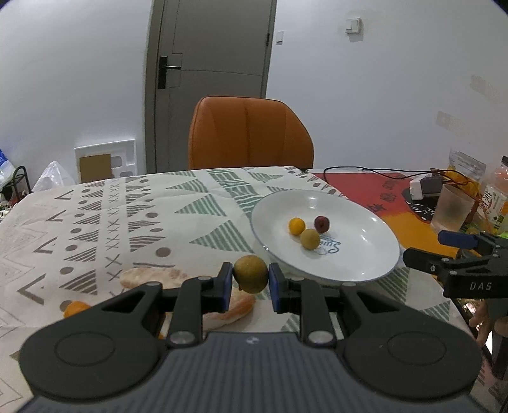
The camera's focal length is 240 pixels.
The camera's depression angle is 29 degrees.
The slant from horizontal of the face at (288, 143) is 75 degrees.
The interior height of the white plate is 1.3 inches.
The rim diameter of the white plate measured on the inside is 7.4 inches.
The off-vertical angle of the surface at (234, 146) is 16 degrees.
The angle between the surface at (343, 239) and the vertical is 86 degrees.
